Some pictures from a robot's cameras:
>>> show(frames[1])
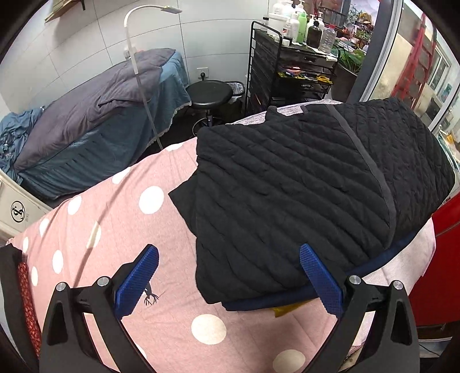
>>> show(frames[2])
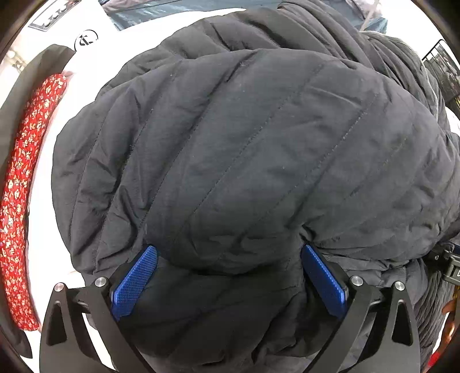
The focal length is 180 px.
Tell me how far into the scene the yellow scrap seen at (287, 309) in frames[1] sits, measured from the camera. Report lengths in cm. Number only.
26.9
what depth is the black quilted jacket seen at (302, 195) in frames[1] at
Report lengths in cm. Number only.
21.4
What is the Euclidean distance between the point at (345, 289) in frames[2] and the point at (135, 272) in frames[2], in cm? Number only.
10.3
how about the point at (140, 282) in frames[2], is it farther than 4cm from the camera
Yep.
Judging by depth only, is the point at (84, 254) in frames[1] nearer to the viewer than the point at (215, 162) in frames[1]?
Nope.
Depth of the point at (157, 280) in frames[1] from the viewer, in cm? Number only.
32.8
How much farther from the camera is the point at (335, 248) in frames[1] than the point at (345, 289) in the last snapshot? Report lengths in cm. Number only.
12.2
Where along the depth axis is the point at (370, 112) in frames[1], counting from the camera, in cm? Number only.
23.2
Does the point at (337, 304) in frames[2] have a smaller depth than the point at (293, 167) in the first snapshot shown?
Yep.
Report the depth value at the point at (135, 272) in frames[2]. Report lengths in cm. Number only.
7.7
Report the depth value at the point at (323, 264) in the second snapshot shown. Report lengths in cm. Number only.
7.7
